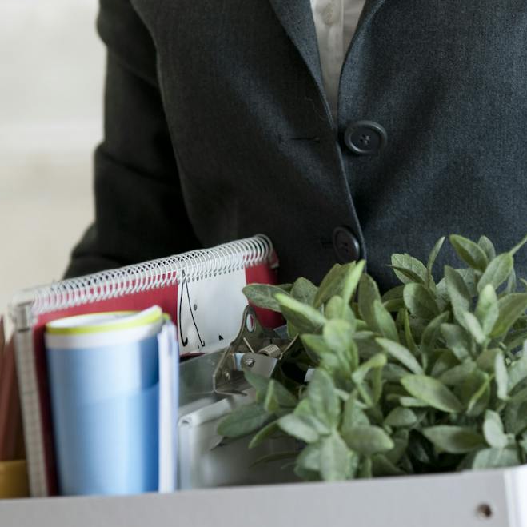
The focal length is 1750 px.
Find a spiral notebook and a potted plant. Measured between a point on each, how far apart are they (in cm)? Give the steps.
Spiral notebook: pixel (133, 287), depth ≈ 90.8 cm
Potted plant: pixel (461, 362), depth ≈ 82.8 cm
Gap in the image plane ≈ 17.0 cm
Depth gap = 90.8 − 82.8 = 8.0 cm
Straight-line distance = √(gap in the image plane² + depth gap²) = √(17.0² + 8.0²) = 18.8 cm
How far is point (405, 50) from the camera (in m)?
1.032
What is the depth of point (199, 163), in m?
1.149
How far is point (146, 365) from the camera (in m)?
0.822
